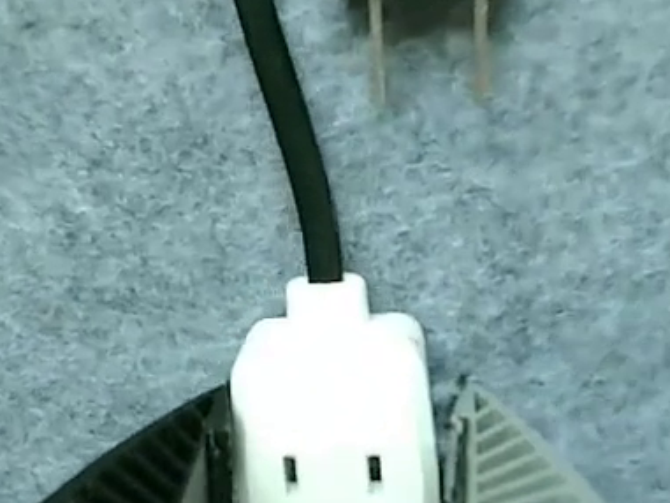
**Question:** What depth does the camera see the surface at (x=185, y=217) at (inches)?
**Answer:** 4.8 inches

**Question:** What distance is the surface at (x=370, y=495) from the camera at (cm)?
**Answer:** 11.0 centimetres

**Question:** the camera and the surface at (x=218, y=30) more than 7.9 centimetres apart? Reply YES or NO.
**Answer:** YES

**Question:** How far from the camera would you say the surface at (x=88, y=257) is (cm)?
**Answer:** 12.5 centimetres

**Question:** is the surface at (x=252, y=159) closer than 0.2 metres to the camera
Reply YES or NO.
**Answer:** YES

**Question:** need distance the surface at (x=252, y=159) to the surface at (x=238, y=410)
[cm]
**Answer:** 3.7 centimetres

